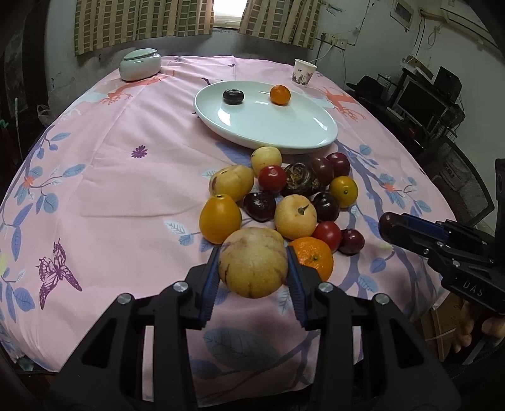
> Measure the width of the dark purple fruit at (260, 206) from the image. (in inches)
I'd estimate 1.2 inches.
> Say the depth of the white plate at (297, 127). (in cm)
Its depth is about 33.1 centimetres.
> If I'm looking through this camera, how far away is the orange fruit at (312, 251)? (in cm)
Close to 14.3 centimetres.
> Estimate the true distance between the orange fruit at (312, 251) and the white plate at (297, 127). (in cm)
That's roughly 25.8 centimetres.
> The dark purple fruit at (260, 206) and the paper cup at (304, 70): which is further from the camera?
Farther: the paper cup
